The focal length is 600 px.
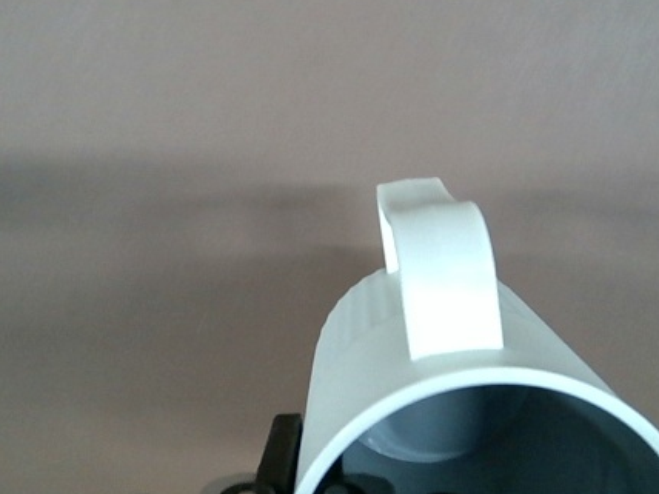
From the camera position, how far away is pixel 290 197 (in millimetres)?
251

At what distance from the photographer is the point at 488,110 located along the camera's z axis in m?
0.239

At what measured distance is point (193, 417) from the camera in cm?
27.8

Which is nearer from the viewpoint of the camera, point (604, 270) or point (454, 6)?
point (454, 6)

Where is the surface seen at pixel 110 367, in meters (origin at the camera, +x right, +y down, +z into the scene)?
(-0.100, 0.055, 0.275)

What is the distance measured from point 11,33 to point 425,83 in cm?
17.1

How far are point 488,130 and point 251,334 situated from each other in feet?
0.442

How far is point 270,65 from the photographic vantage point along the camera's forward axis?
0.787 ft

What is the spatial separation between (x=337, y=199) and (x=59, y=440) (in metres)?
0.175

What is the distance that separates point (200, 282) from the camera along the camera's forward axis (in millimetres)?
263

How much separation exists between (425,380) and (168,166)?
176 mm

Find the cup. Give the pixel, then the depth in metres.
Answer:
[498, 425], 0.196 metres

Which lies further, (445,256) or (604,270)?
(604,270)

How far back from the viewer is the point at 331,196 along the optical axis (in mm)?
250

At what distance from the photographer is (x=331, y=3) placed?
23.3cm

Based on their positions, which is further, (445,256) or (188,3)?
(188,3)

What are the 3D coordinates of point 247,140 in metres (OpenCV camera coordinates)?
(-0.034, -0.044, 0.247)

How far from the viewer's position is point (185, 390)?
0.275 m
